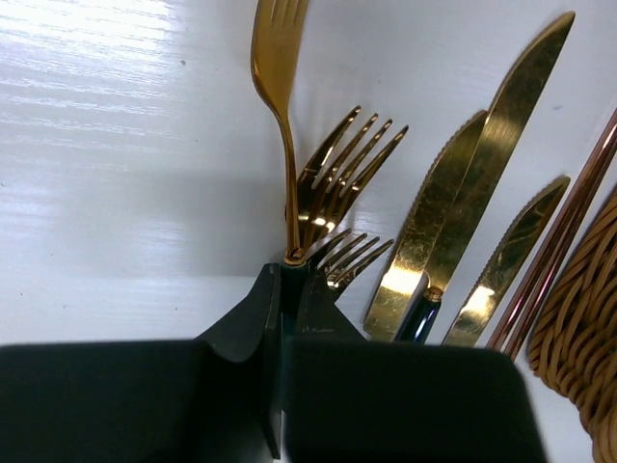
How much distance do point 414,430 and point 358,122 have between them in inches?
4.48

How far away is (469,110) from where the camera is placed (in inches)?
5.34

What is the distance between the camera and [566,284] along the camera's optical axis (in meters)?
0.186

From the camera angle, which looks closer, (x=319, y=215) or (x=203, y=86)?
(x=203, y=86)

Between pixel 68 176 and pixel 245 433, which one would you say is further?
pixel 68 176

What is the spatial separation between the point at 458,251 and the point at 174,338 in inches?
4.96

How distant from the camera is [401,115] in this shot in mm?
131

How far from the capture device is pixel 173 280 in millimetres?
144

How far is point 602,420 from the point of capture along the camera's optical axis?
159mm

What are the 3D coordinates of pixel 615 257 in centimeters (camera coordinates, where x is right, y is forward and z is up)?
(13.5, 16.4, -1.0)

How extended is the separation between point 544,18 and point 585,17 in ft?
0.053

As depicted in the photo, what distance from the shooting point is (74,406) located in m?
0.031

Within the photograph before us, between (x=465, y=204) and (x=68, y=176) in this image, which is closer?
(x=68, y=176)

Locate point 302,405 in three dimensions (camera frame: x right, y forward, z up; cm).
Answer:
(-0.1, 3.1, -1.4)

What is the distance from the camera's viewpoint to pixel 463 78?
0.130 metres

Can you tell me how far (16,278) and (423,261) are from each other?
0.155 metres

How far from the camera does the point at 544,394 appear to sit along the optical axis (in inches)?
9.32
